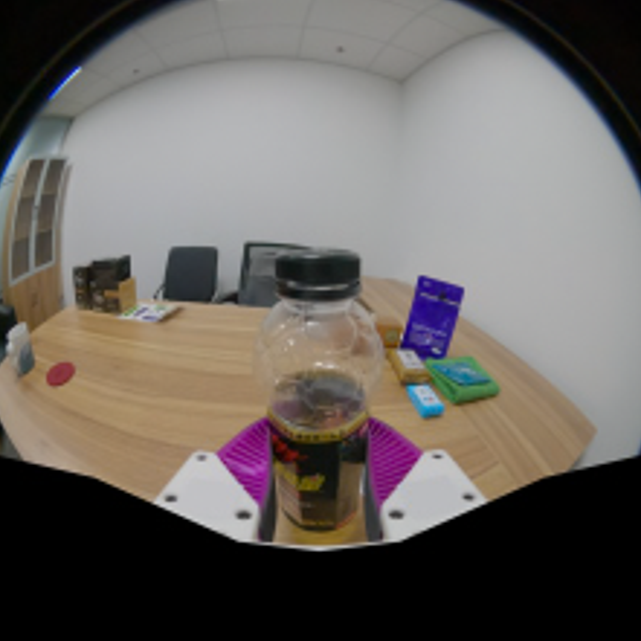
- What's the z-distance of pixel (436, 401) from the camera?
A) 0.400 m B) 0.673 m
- A
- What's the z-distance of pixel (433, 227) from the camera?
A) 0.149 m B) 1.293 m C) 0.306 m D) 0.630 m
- B
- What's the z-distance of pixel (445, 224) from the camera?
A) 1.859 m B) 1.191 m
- B
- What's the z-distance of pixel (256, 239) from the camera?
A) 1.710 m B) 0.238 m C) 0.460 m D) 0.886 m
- A
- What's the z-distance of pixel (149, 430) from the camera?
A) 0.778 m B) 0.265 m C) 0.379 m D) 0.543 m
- B
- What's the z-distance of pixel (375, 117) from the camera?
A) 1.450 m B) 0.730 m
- A
